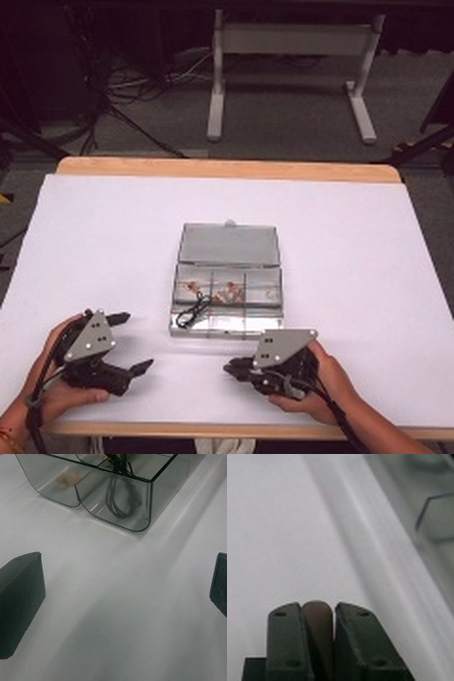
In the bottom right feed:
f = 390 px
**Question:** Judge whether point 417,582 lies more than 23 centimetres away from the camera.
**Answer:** no

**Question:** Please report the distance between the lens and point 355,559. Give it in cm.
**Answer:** ~15.6 centimetres

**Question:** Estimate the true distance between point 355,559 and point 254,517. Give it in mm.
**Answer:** ~45 millimetres

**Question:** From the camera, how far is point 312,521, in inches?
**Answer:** ~6.5 inches

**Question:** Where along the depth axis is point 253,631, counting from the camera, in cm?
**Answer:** ~12.9 centimetres

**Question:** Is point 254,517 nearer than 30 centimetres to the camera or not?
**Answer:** yes

